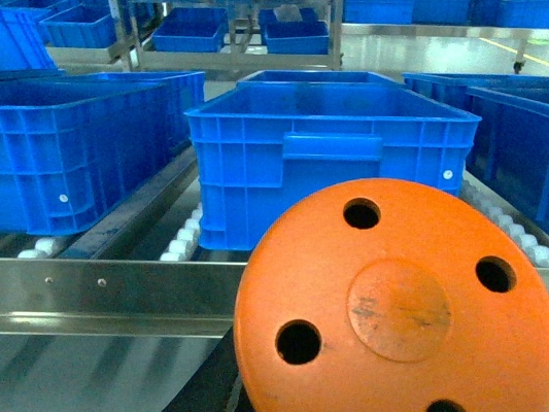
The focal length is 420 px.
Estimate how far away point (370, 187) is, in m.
0.081
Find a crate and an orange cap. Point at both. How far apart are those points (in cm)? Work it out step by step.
Crate: pixel (330, 155), depth ≈ 43.1 cm
Orange cap: pixel (400, 324), depth ≈ 7.4 cm
Gap in the image plane ≈ 8.8 cm
Depth gap = 43.1 - 7.4 = 35.7 cm
Total distance = √(gap in the image plane² + depth gap²) = √(8.8² + 35.7²) = 36.8 cm
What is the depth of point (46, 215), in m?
0.507
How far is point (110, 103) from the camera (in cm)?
59.0
